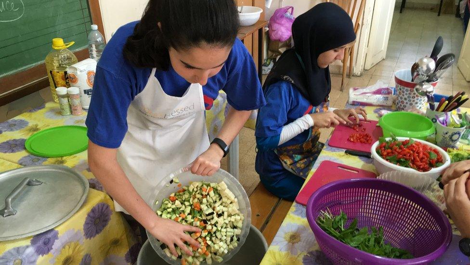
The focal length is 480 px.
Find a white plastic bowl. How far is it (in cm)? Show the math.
Location: (186, 182)
Opposite edges: (153, 202), (251, 207)
Span in the image = √((251 − 153)² + (207 − 202)²) = 98 px
Real span ≈ 30.7 cm
Distance from the camera = focal length × real span / span in the image = 480 × 30.7 / 98 = 150.4 cm
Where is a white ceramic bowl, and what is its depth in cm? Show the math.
Location: (392, 167)
Opposite edges: (372, 157), (449, 163)
Span in the image = √((449 − 372)² + (163 − 157)²) = 77 px
Real span ≈ 24.6 cm
Distance from the camera = focal length × real span / span in the image = 480 × 24.6 / 77 = 153.4 cm
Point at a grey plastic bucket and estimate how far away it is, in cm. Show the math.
Location: (239, 258)
Opposite edges: (137, 257), (267, 247)
Span in the image = √((267 − 137)² + (257 − 247)²) = 130 px
Real span ≈ 43.0 cm
Distance from the camera = focal length × real span / span in the image = 480 × 43.0 / 130 = 158.8 cm
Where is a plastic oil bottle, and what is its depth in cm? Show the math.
Location: (59, 64)
Opposite edges: (55, 101), (62, 39)
Span in the image = √((62 − 55)² + (101 − 39)²) = 62 px
Real span ≈ 27.4 cm
Distance from the camera = focal length × real span / span in the image = 480 × 27.4 / 62 = 212.1 cm
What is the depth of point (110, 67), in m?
1.33
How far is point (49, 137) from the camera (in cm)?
187.1
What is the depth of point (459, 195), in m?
1.28
